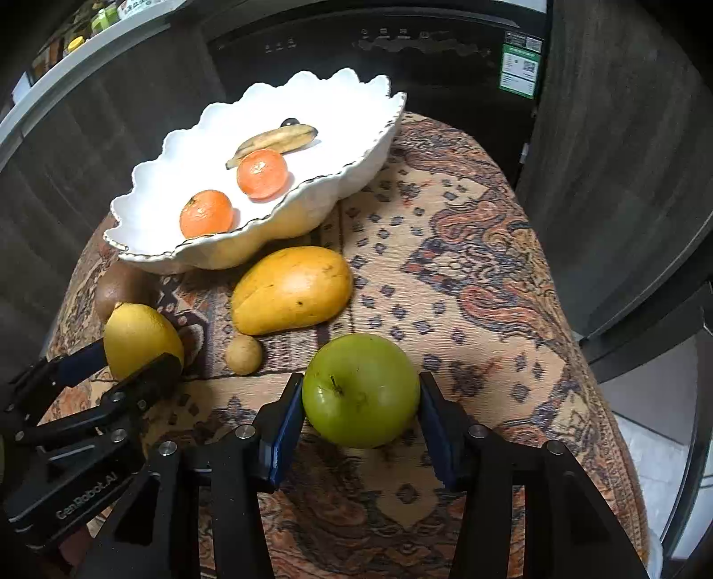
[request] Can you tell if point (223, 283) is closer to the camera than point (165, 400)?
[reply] no
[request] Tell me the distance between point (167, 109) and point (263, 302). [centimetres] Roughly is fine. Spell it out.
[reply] fifty-eight centimetres
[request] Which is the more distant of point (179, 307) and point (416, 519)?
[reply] point (179, 307)
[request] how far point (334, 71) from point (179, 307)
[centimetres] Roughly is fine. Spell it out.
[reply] forty centimetres
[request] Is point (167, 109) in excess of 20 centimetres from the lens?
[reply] yes
